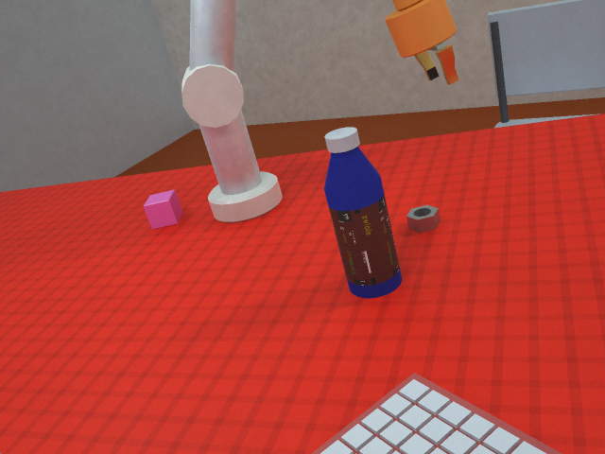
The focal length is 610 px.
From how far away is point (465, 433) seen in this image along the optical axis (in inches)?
15.90

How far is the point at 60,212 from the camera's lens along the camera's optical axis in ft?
3.573

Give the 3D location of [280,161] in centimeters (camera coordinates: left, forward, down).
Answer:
(3.8, 103.9, -11.2)

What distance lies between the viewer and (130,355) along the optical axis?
0.616m

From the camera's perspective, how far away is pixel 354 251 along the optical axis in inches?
22.83

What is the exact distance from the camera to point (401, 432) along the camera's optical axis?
1.360 ft

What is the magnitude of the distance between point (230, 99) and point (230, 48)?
0.064m

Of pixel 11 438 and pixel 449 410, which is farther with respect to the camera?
pixel 11 438

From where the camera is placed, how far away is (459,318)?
53.7 centimetres

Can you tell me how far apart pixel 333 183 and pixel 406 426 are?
228 mm

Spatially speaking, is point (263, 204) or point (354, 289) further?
point (263, 204)

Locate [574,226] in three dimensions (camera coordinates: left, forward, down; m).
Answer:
(-0.277, 0.625, -0.001)

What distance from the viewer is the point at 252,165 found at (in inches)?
33.34

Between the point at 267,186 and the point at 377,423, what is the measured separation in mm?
471

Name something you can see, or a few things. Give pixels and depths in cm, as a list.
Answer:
- bottle [360,218]: 56.2 cm
- nut [423,218]: 68.5 cm
- block [163,209]: 88.9 cm

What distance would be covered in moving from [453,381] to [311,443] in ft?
0.387

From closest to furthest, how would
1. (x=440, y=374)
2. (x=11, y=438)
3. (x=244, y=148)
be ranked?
(x=440, y=374) → (x=11, y=438) → (x=244, y=148)

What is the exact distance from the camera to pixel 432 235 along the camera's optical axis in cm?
68.2
